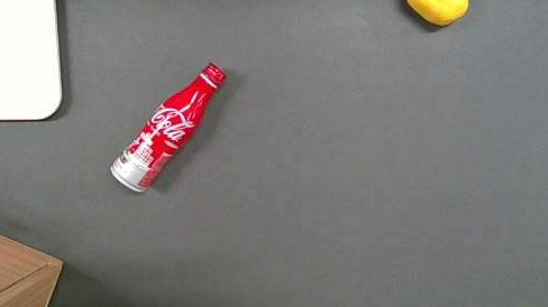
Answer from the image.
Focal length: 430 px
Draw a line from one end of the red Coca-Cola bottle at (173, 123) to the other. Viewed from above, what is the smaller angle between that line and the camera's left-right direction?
49°
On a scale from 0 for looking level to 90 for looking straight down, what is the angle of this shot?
86°
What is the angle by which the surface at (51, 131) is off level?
0°
